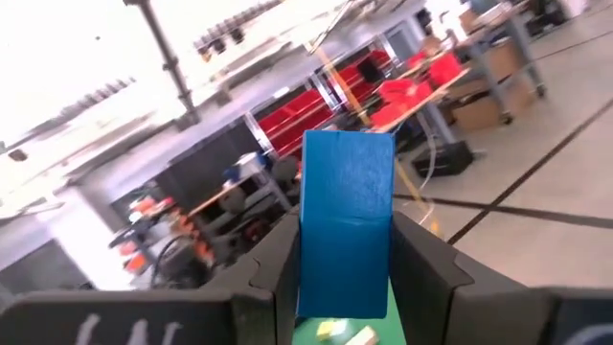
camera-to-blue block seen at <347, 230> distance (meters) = 0.10
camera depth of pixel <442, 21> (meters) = 2.92
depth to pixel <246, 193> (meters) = 3.95
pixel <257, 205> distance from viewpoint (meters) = 3.83
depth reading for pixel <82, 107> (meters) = 3.48
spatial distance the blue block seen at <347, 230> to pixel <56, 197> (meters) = 5.44
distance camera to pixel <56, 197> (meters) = 4.26
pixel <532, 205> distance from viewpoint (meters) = 1.83
